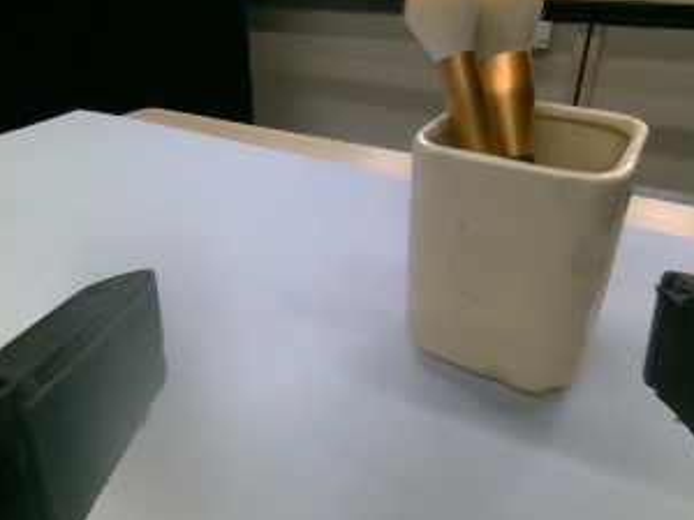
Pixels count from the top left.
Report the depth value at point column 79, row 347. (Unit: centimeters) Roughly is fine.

Approximately 7 cm.

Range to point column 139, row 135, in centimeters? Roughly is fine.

Point column 139, row 135 sits about 54 cm away.

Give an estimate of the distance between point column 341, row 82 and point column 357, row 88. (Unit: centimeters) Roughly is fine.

Best guess: 6 cm.

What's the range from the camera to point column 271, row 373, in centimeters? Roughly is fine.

Around 24 cm.

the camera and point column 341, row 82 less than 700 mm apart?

nope

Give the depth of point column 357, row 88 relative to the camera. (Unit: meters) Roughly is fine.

Depth: 1.60 m.

